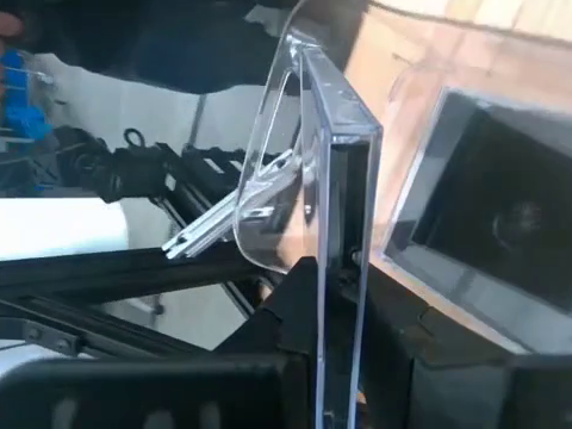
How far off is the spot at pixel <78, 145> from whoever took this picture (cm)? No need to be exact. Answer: 47 cm
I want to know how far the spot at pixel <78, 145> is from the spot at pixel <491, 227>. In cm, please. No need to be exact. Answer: 46 cm
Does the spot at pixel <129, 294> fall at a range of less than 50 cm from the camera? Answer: yes
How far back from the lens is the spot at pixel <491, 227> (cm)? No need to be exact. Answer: 24 cm
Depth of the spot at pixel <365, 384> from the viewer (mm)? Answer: 84 mm
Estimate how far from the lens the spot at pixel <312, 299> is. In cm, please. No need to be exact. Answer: 8 cm
